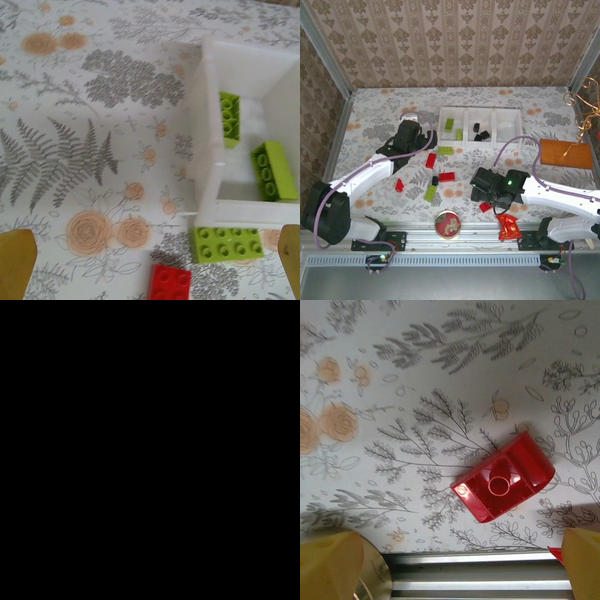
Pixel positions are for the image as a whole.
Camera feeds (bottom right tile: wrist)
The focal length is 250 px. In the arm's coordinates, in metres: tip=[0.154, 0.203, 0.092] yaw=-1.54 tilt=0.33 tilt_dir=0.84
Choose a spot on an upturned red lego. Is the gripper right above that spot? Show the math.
Upturned red lego: pixel (503, 478)
Spot straight below the gripper: (484, 487)
Offset right in the image ~ 0.011 m
Offset up in the image ~ 0.008 m
Image right, in the arm's axes = (cos(yaw), sin(yaw)) = (cos(-1.54), sin(-1.54)) = (0.031, -1.000)
Image up, in the arm's axes = (-sin(yaw), cos(yaw)) = (1.000, 0.031)
Move = offset right * image right + offset up * image up = 0.011 * (0.031, -1.000) + 0.008 * (1.000, 0.031) = (0.008, -0.011) m
Goal = tip + move = (0.154, 0.203) + (0.008, -0.011) = (0.162, 0.192) m
Distance to move = sqrt(0.008**2 + (-0.011)**2) = 0.014 m
Lined up (within 0.02 m)? 0.014 < 0.02, so yes
